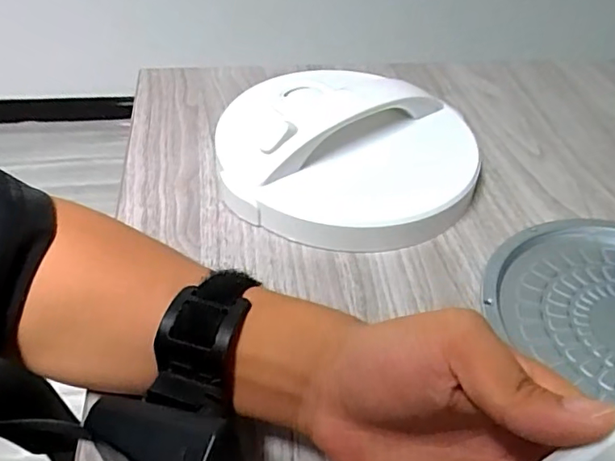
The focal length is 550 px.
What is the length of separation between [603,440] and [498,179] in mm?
298

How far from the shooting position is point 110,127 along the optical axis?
1716 millimetres

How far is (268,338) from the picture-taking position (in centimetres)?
23.1

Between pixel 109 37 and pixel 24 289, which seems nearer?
pixel 24 289

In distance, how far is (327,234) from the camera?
0.357 meters

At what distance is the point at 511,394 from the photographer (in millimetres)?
168

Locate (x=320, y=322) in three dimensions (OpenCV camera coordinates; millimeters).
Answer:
(5, 38, 227)

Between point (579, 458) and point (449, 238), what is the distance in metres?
0.229

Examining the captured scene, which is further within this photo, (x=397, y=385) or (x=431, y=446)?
(x=431, y=446)

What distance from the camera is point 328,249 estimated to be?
365 millimetres

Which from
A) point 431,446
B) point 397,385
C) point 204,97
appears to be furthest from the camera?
point 204,97

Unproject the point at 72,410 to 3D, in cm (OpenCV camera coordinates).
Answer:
(-19.4, 14.9, 45.6)

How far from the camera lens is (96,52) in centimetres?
55.2

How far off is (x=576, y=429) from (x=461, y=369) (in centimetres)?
3.7

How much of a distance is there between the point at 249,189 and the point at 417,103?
0.157 metres

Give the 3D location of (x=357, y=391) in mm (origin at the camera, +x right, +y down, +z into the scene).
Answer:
(18, 58, 199)

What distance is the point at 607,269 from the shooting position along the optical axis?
360mm

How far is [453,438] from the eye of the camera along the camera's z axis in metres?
0.207

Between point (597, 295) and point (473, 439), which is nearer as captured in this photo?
point (473, 439)

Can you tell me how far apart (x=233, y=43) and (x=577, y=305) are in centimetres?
34.9

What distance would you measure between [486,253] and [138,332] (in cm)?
23.2

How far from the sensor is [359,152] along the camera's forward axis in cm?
40.8

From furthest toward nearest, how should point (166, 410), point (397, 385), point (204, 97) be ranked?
point (204, 97) > point (166, 410) > point (397, 385)
